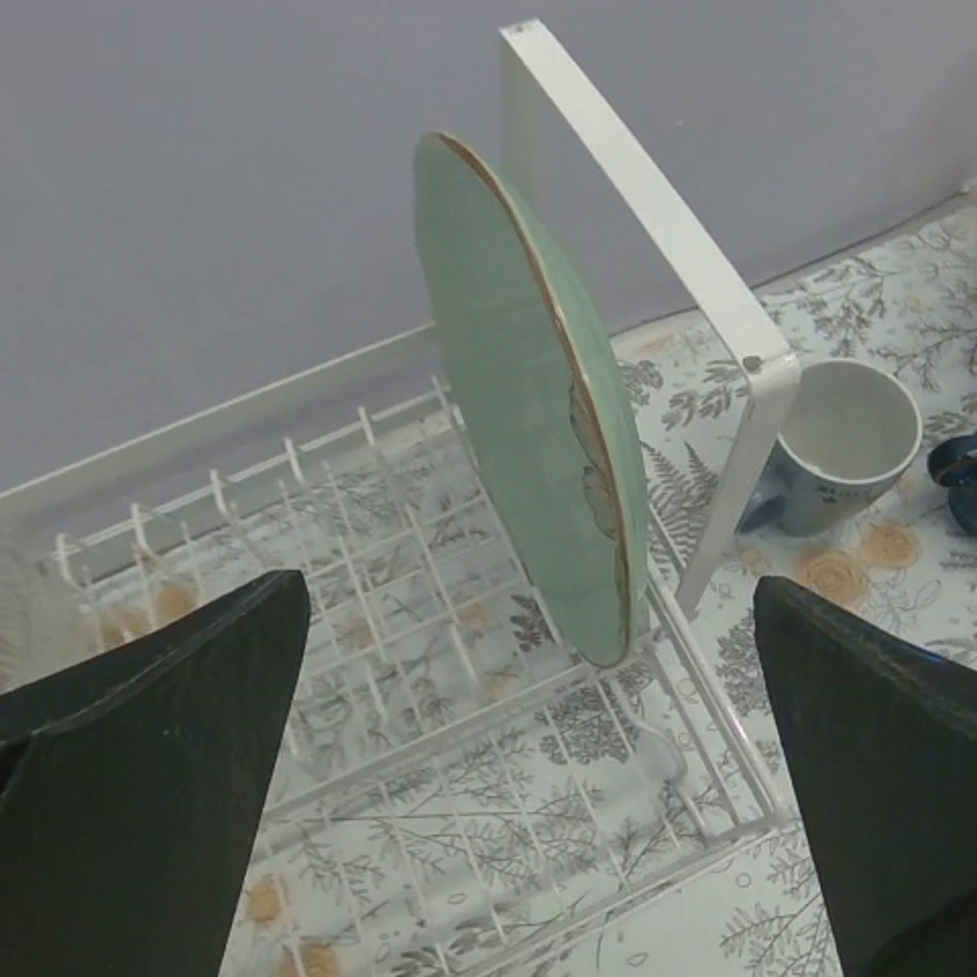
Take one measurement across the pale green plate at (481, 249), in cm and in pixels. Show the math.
Actual size ≈ 16.8 cm
Edges: (453, 136), (626, 656)
Size in pixels = √((626 - 453)² + (656 - 136)²) = 548 px
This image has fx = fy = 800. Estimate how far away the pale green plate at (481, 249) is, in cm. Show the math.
Depth = focal length × actual size / size in pixels = 800 × 16.8 / 548 = 24.5 cm
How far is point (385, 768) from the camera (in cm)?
39.3
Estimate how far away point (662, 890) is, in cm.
35.9
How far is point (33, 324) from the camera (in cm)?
34.2
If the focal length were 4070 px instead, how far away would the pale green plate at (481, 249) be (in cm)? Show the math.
Depth = focal length × actual size / size in pixels = 4070 × 16.8 / 548 = 124.8 cm
